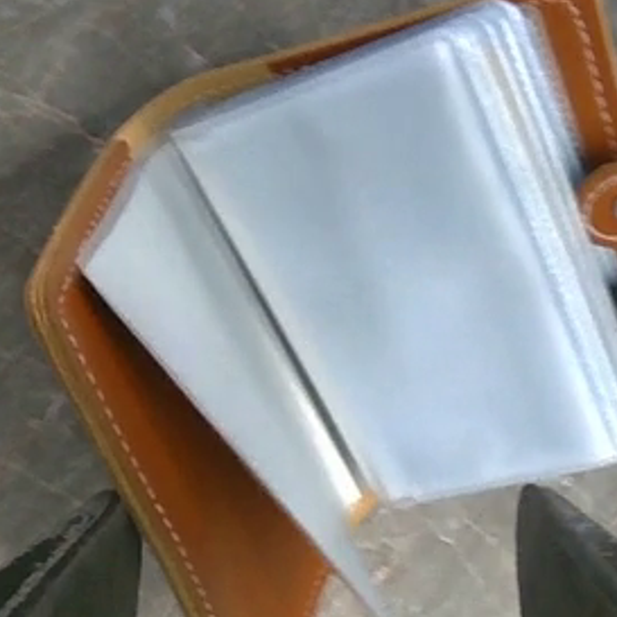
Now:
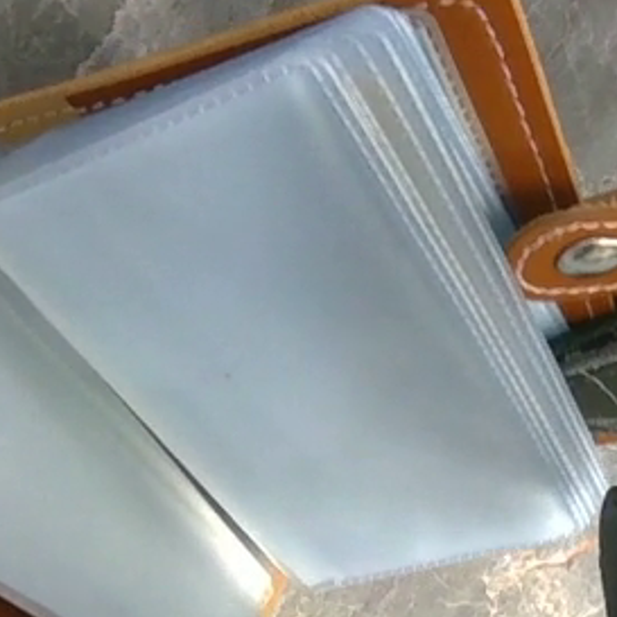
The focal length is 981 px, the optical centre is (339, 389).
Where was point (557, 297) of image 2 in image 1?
moved
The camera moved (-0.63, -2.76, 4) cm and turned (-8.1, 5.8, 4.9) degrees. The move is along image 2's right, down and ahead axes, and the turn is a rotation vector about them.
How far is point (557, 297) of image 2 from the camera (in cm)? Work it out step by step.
In image 1: it moved, so can't triangulate
Estimated depth ~ 13.7 cm
